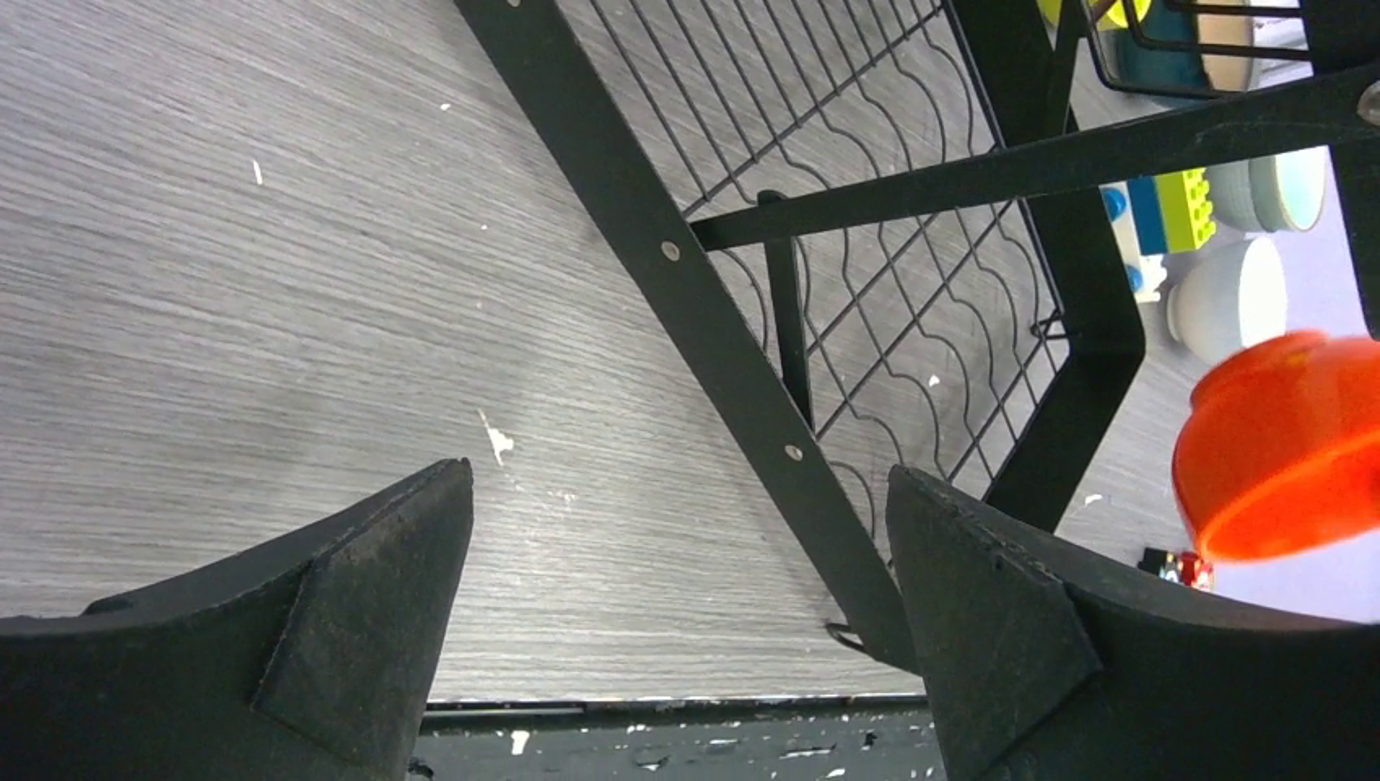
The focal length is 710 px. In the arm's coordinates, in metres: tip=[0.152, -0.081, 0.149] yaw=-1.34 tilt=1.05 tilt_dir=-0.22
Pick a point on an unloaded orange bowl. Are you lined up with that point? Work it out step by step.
Unloaded orange bowl: pixel (1276, 451)
Where the gripper would land if lowered vertically: (454, 451)
Error right in the image ≈ 0.211 m
Error up in the image ≈ 0.001 m
Image right, in the arm's axes = (cos(yaw), sin(yaw)) = (cos(-1.34), sin(-1.34)) = (0.229, -0.973)
Image up, in the arm's axes = (-sin(yaw), cos(yaw)) = (0.973, 0.229)
Move = error right × image right + error up × image up = 0.211 × (0.229, -0.973) + 0.001 × (0.973, 0.229) = (0.049, -0.205) m
Target = tip + move = (0.152, -0.081) + (0.049, -0.205) = (0.201, -0.286) m
Distance to move = √(0.049² + (-0.205)²) = 0.211 m
Lined up (within 0.02 m)? 0.211 ≥ 0.02, so no
